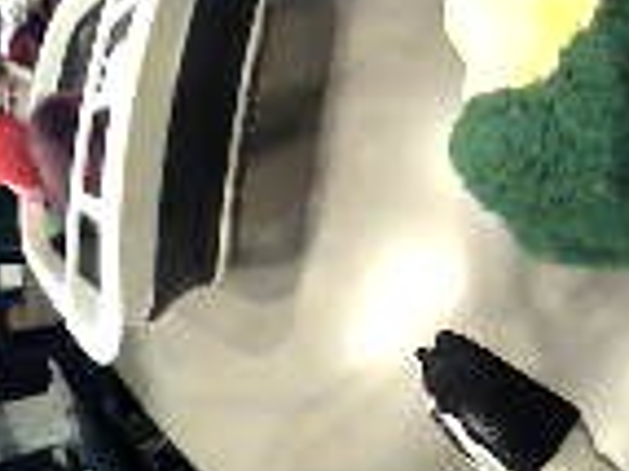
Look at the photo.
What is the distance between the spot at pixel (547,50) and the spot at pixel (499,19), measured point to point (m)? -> ~0.028 metres
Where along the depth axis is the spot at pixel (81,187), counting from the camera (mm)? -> The depth is 204 millimetres.
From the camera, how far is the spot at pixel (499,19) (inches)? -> About 4.7 inches.
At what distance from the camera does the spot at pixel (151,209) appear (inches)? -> It's 6.9 inches away.
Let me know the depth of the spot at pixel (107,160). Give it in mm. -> 149 millimetres or so.
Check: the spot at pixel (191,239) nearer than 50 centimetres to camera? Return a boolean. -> True
